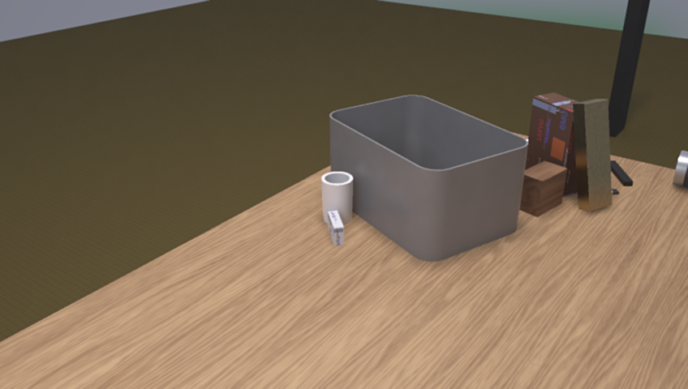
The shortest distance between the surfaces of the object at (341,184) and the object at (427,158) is 8 millimetres.
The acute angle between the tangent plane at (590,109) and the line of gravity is 16 deg.
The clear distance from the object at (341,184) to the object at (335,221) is 5 millimetres.
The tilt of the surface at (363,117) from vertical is 0 deg.
